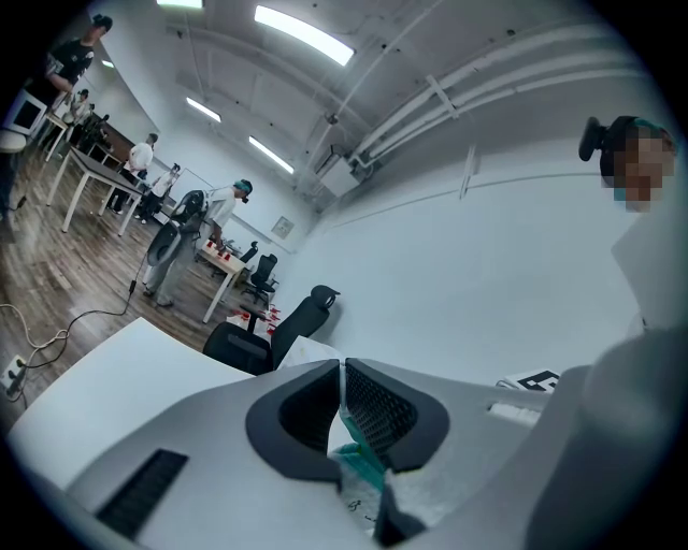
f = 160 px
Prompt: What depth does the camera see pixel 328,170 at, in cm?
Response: 268.0 centimeters

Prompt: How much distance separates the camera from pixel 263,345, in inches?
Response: 49.9 inches

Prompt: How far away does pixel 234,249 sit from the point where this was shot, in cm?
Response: 404.3 centimeters

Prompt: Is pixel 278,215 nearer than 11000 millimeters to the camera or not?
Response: yep

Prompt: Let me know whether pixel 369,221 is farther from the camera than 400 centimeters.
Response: nope

